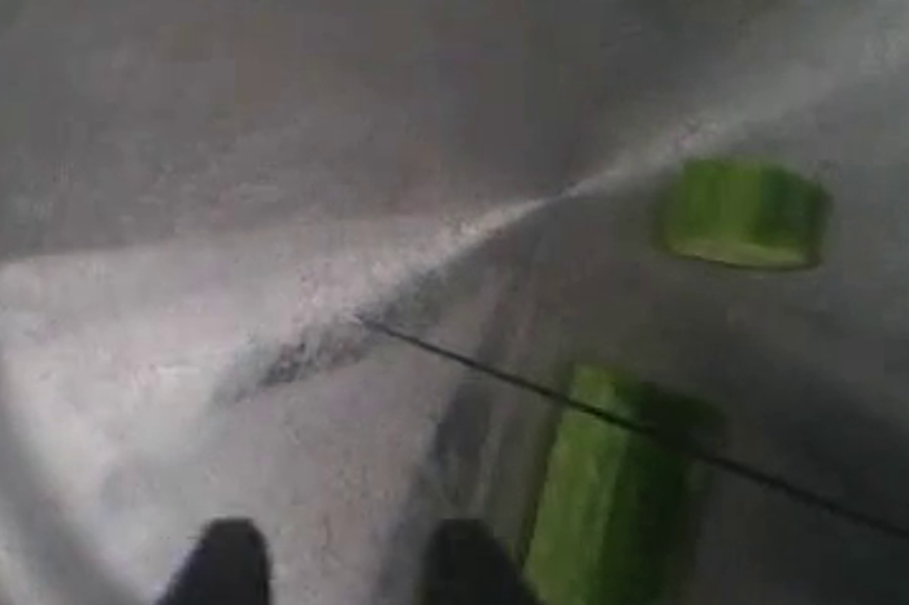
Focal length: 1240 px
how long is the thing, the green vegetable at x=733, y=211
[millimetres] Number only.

29

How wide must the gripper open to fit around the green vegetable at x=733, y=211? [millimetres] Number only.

19

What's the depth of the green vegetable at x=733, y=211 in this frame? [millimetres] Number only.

227

